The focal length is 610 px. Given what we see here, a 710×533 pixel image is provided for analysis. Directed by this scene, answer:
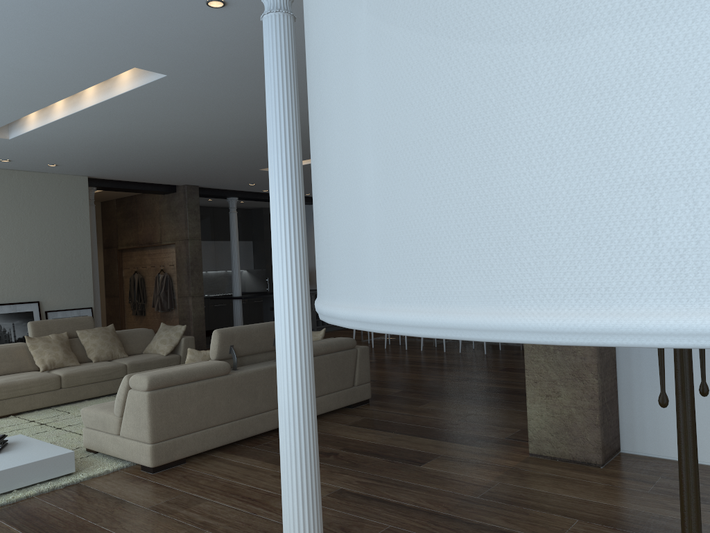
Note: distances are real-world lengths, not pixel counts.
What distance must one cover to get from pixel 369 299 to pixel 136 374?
448 cm

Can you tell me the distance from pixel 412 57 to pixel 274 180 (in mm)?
2539

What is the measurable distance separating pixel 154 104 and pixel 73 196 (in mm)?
4301

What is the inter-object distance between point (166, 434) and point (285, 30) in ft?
9.85

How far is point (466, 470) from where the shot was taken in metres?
4.14

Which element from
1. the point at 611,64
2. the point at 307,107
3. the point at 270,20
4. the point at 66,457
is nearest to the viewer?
the point at 611,64

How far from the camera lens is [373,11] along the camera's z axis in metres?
0.40

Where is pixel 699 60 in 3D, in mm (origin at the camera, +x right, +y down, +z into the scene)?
(155, -93, 277)

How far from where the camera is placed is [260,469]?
4.37 meters

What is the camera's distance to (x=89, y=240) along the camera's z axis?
942 cm

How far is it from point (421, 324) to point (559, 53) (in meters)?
0.17

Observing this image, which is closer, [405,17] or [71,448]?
[405,17]

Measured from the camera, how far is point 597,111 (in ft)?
0.98

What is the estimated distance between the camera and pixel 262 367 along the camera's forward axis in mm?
5239

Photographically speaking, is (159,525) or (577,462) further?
(577,462)

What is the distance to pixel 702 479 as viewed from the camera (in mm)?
3780

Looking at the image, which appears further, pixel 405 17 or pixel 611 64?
pixel 405 17

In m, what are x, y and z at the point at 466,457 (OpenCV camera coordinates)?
(0.81, 1.37, 4.43)

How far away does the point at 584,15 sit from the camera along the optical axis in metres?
0.30

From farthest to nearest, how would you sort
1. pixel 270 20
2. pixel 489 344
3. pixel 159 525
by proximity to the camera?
pixel 489 344
pixel 159 525
pixel 270 20

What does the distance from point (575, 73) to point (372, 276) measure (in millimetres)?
177

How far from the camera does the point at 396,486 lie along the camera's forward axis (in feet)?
12.8

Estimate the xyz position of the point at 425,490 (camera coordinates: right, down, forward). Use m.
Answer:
(0.44, 1.39, 3.82)
